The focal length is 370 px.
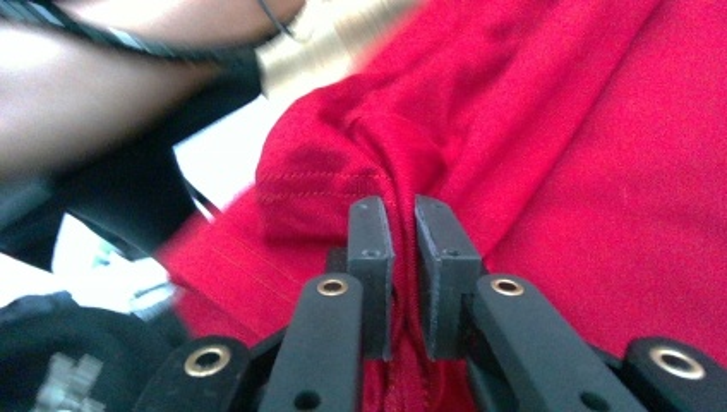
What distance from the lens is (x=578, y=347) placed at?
0.05 m

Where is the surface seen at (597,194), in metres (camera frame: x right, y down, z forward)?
(0.073, -0.003, 0.116)

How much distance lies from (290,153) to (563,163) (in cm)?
9.2

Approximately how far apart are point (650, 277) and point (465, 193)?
2.11 inches

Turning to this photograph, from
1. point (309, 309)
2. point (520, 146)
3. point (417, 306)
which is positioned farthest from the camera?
point (520, 146)

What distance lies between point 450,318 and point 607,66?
0.12 meters

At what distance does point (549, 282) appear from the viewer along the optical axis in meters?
0.11

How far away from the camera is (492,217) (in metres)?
0.12

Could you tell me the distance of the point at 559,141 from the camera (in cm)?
12.7

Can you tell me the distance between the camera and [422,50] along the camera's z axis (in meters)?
0.16

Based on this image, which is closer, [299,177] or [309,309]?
[309,309]

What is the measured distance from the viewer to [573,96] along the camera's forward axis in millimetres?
132

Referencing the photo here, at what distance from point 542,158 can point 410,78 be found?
5.5 centimetres

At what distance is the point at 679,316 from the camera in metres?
0.09

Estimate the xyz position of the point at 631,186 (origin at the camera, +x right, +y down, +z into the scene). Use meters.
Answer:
(0.082, -0.006, 0.113)

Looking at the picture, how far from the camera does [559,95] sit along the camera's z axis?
5.17 inches

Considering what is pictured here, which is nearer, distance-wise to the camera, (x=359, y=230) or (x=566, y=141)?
(x=359, y=230)

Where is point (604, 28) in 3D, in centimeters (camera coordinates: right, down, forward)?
(9.1, -6.6, 13.9)

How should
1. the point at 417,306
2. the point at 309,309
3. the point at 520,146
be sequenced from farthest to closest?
the point at 520,146 → the point at 417,306 → the point at 309,309

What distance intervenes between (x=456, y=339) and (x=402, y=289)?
0.057ft

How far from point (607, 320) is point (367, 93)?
0.10 metres

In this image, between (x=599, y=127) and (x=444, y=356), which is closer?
(x=444, y=356)

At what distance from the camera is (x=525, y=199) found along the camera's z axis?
0.394ft
